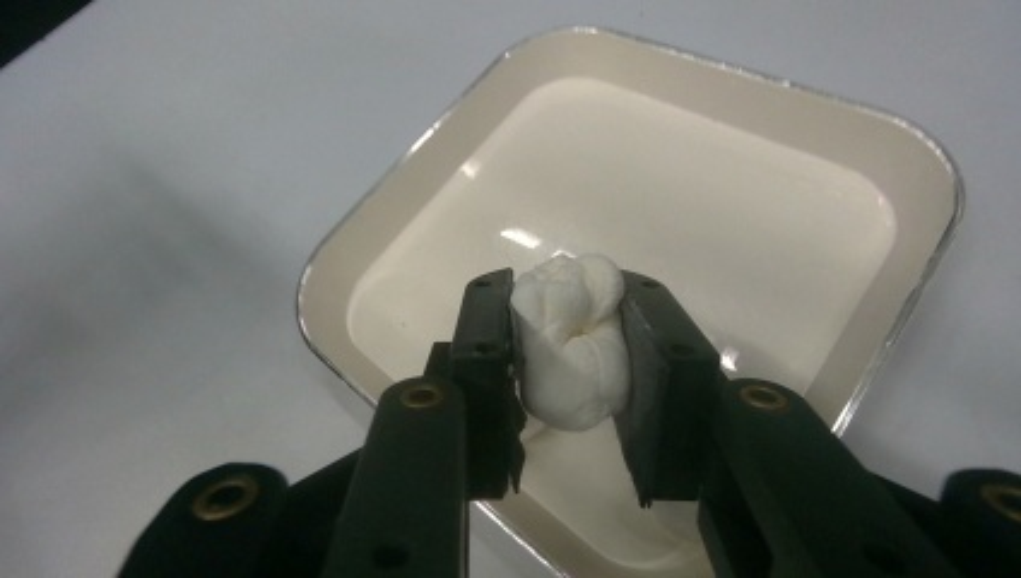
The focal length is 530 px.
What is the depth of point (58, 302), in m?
0.219
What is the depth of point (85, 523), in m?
0.167
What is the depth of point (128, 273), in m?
0.217
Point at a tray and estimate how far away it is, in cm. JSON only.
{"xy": [752, 189], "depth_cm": 16.4}
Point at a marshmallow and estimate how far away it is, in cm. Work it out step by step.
Position in the image: (564, 297)
Opposite edges: (521, 346), (622, 340)
Size in the image = √((622 - 521)² + (346 - 340)²) = 101 px
True size ≈ 1.8 cm
Distance from the camera = focal length × true size / size in the image = 530 × 1.8 / 101 = 9.4 cm
